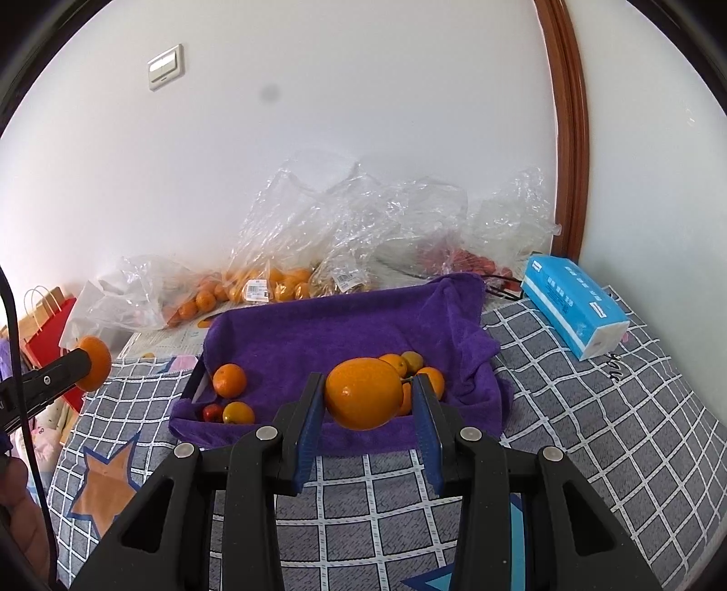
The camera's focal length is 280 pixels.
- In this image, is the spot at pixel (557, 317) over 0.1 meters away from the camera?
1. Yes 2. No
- 1. Yes
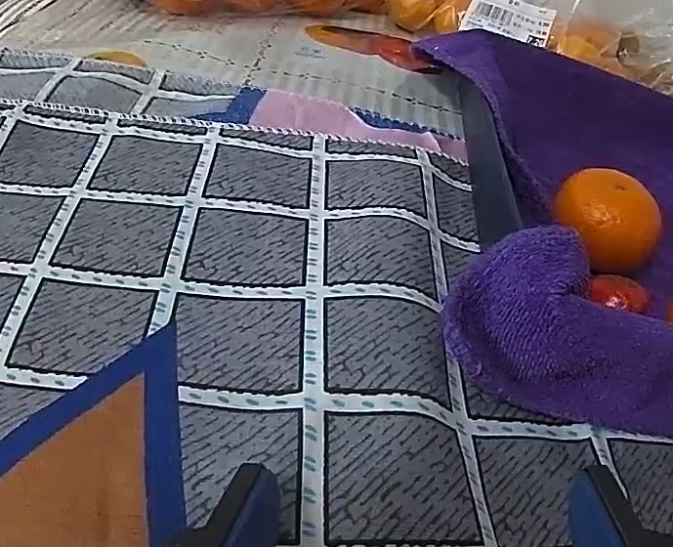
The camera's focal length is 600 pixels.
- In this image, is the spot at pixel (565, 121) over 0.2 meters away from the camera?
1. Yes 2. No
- 1. Yes
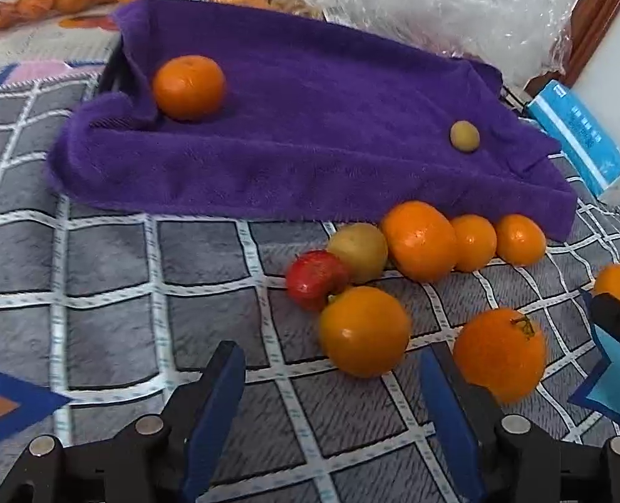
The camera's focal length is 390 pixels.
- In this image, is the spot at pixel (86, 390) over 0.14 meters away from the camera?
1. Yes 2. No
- 2. No
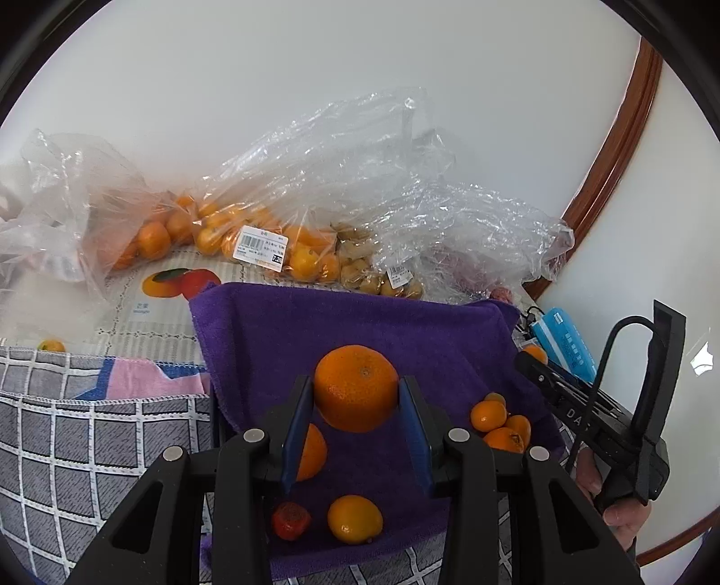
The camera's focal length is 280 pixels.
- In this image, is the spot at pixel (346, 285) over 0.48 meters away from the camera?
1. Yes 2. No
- 2. No
